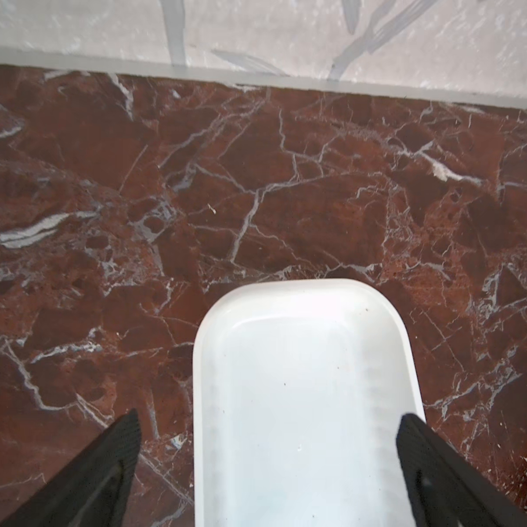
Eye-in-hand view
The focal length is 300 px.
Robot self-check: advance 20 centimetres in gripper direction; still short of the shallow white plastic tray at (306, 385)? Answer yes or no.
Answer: no
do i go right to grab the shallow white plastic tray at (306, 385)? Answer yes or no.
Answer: yes
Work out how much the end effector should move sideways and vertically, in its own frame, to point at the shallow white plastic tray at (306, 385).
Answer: 3.6 centimetres to the right, then 13.1 centimetres down
